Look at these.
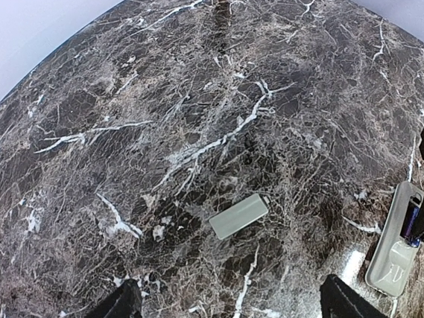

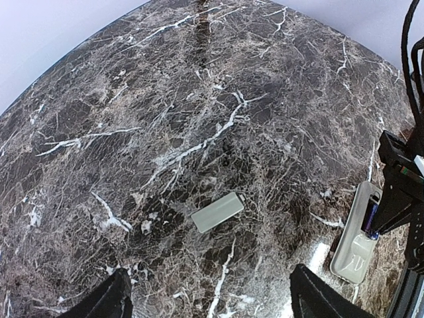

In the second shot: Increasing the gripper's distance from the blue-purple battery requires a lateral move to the left.
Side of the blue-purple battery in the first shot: right.
